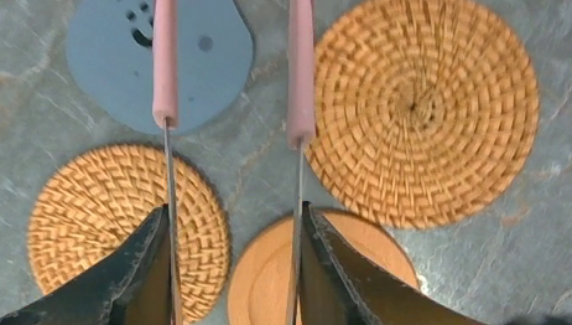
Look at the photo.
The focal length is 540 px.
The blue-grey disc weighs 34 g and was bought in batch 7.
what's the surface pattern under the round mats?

grey, marbled or mottled

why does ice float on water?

Ice is less dense than liquid water, so it floats.

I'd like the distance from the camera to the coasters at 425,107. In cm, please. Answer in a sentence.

From the lens, the coasters at 425,107 are about 24.6 centimeters away.

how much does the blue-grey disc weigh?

The blue-grey disc weighs 34 g.

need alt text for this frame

Top-down gripper view of several round mats on a grey surface.

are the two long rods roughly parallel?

yes, roughly parallel

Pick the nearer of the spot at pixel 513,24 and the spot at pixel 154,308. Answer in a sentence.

Comparing the spot at pixel 513,24 with the spot at pixel 154,308, the nearer to the camera is the spot at pixel 154,308.

